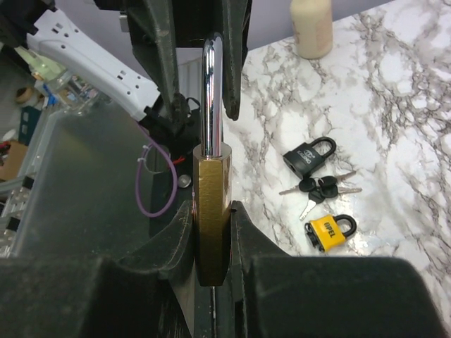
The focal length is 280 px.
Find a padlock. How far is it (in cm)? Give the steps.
Pixel: (323, 232)
Edges: (310, 240), (354, 219)
Size in the image = √((354 − 310)² + (240 − 219)²) = 49 px
True size ≈ 7.3 cm
Depth = focal length × true size / size in the image = 280 × 7.3 / 49 = 41.7 cm
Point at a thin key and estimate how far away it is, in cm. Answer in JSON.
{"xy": [315, 196], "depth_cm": 44.9}
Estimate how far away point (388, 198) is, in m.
0.41
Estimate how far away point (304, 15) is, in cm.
52.1
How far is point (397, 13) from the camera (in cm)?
58.6
